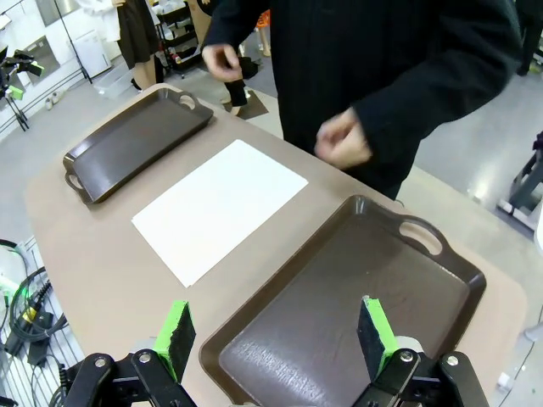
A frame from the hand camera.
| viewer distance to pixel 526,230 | 138.5 centimeters |
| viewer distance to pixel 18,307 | 60.4 centimeters |
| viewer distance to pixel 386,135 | 41.5 centimeters |
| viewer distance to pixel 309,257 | 48.8 centimeters |
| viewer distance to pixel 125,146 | 74.4 centimeters |
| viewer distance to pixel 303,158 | 64.1 centimeters |
